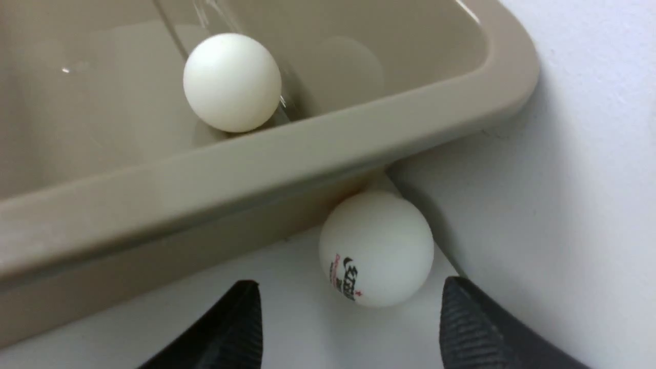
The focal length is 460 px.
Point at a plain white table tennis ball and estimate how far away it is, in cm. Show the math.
Location: (231, 78)
Endpoints: (198, 116), (266, 48)
Size in pixels = sqrt((266 - 198)^2 + (116 - 48)^2) = 96 px
Physical size ≈ 3.8 cm
Depth = focal length * physical size / size in pixels = 460 * 3.8 / 96 = 18.2 cm
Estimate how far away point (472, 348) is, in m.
0.10
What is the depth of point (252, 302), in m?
0.11
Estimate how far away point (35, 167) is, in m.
0.18
